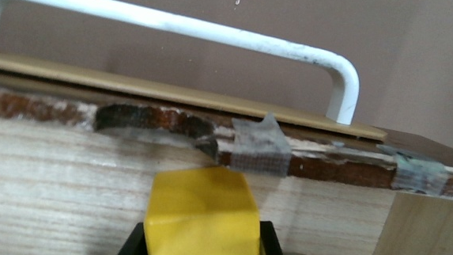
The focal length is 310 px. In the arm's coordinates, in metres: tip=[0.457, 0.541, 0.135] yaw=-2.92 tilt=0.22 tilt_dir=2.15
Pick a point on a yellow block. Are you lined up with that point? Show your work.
Yellow block: at (199, 237)
Spot straight below the gripper: (204, 235)
Gap right in the picture ≈ -0.002 m
Gap up in the picture ≈ 0.018 m
Picture right, in the arm's axes = (cos(yaw), sin(yaw)) = (cos(-2.92), sin(-2.92)) = (-0.976, -0.220)
Picture up, in the arm's axes = (-sin(yaw), cos(yaw)) = (0.220, -0.976)
Move = gap right × picture right + gap up × picture up = -0.002 × (-0.976, -0.220) + 0.018 × (0.220, -0.976) = (0.006, -0.017) m
New position = tip + move = (0.457, 0.541) + (0.006, -0.017) = (0.463, 0.524) m
Distance to move = √(0.006² + (-0.017)²) = 0.018 m
Lined up (within 0.02 m)? 0.018 < 0.02, so yes
